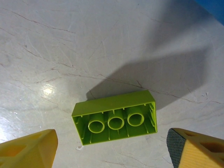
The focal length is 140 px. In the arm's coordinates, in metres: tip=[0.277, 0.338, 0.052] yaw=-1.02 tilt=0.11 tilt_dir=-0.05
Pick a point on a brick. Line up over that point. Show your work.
Brick: at (115, 117)
Spot straight below the gripper: (111, 120)
Offset right in the image ≈ 0.003 m
Offset up in the image ≈ 0.004 m
Image right, in the arm's axes = (cos(yaw), sin(yaw)) = (cos(-1.02), sin(-1.02)) = (0.523, -0.852)
Image up, in the arm's axes = (-sin(yaw), cos(yaw)) = (0.852, 0.523)
Move = offset right · image right + offset up · image up = 0.003 · (0.523, -0.852) + 0.004 · (0.852, 0.523) = (0.005, 0.000) m
Target = tip + move = (0.277, 0.338) + (0.005, 0.000) = (0.282, 0.338) m
Length of the move = √(0.005² + 0.000²) = 0.005 m
Lined up before the move (within 0.02 m)? 0.005 < 0.02, so yes
